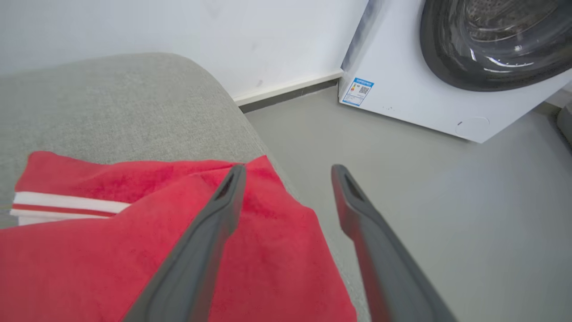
Determine the distance from the spot at pixel [233, 184] to the spot at pixel [133, 136]. Use cm. Answer in JSON. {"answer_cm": 16.7}
From the camera, how far is the spot at pixel [401, 283] in cm? Answer in JSON. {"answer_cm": 5.8}
Depth to the spot at pixel [133, 136], please. Use cm. Answer in JSON. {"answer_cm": 20.4}
What depth would a depth sensor at the camera report for the spot at pixel [169, 27] in cm? Answer in JSON. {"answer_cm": 43.1}
